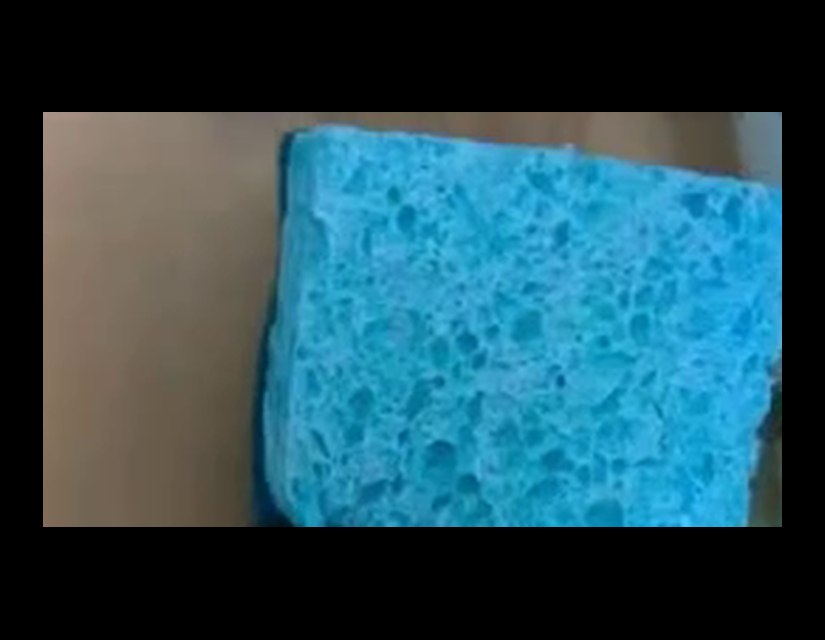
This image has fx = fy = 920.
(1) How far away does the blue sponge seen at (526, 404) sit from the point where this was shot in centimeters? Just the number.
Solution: 10.8
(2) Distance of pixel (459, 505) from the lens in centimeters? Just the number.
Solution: 10.7
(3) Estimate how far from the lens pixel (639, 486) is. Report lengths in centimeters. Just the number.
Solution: 11.5
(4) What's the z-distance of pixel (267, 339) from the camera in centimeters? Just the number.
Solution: 11.2
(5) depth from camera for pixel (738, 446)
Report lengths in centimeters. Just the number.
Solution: 11.9
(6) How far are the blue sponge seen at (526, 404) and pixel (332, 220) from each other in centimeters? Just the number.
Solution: 3.1
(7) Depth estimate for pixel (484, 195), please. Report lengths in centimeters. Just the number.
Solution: 10.5
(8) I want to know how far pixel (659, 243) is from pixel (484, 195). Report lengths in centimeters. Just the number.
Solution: 2.2
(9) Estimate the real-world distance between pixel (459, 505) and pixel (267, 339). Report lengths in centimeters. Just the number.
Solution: 3.0
